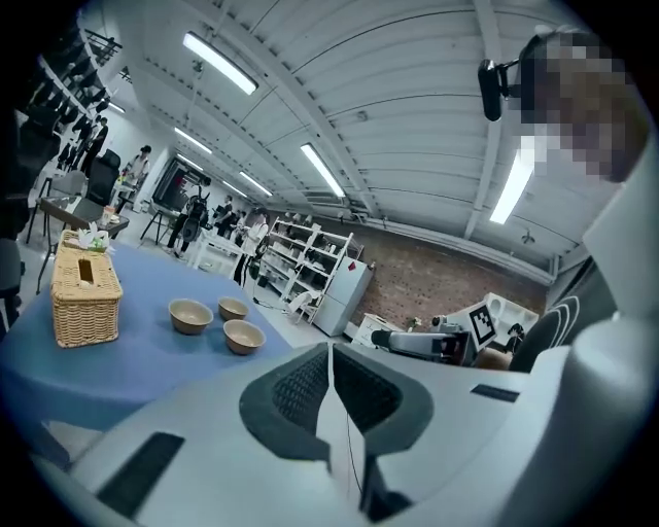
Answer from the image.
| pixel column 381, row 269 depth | 3.18 metres |
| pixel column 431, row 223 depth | 2.80 metres |
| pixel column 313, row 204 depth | 4.08 metres |
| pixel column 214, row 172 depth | 4.47 metres |
